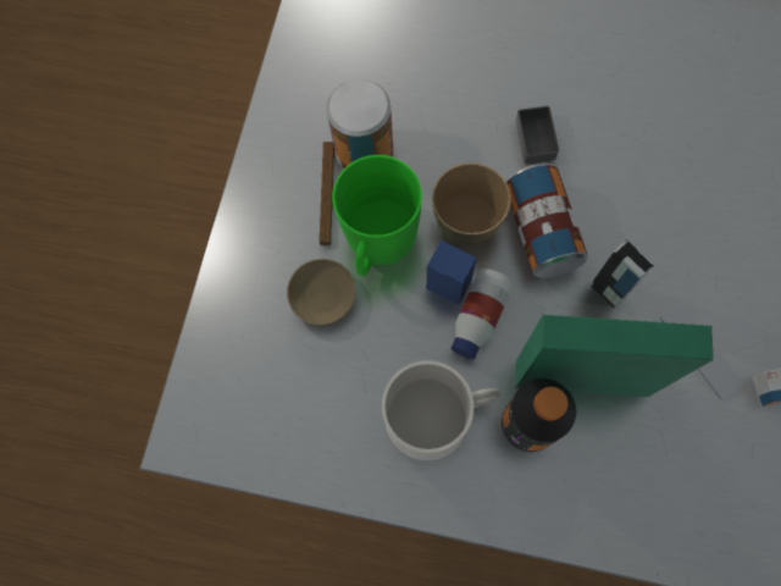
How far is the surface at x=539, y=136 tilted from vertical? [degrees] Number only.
90
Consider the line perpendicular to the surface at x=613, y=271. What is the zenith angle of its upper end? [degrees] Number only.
90
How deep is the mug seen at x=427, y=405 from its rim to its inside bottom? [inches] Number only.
3
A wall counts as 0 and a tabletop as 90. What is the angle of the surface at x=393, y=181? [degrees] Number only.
3
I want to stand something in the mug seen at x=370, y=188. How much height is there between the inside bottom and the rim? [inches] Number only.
4
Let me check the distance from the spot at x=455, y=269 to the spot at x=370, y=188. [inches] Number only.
6
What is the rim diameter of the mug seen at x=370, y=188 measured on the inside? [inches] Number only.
4
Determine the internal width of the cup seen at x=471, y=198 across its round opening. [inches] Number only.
3
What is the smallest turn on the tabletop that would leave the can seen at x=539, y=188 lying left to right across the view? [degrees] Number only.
76
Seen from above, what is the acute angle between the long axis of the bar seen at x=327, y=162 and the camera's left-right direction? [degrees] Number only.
89
